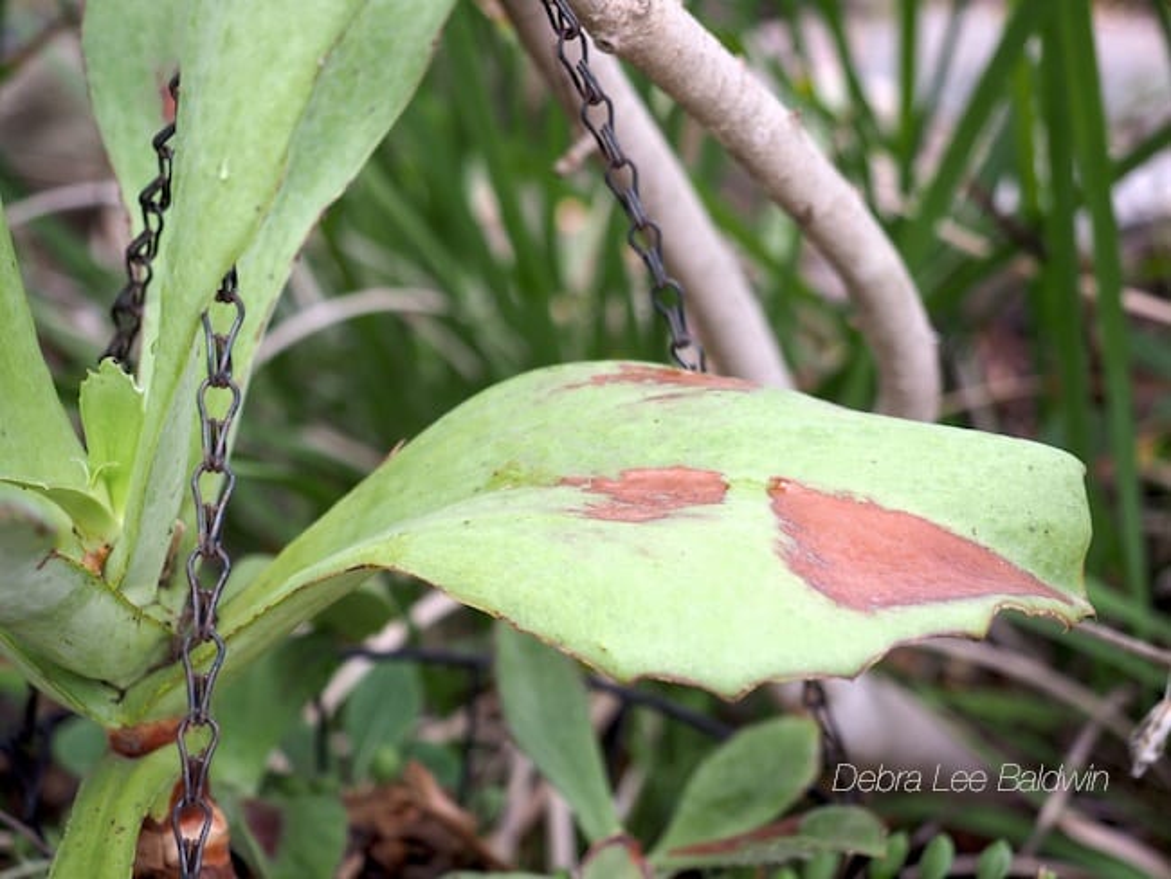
Q: Which one is farther, camera-wise: the large succulent leaf at <699, 530> or the small green leaf at <788, 842>?
A: The small green leaf
Q: Find the real distance, not the image one, between the large succulent leaf at <699, 530> and the small green leaf at <788, 842>.
A: About 12.0 centimeters
Q: How far is point <334, 13> from me, looking through this camera?
A: About 38.3 centimeters
Q: depth from camera for point <489, 453>
A: About 42.5 centimeters
Q: Please give distance of point <334, 13> from point <489, 453>.
A: About 9.8 centimeters
Q: How far off is point <18, 377> from whoever took this picture?
A: About 41.0 centimeters
Q: Work out how far point <624, 400> is from the camera's viewpoint.
A: About 42.3 centimeters
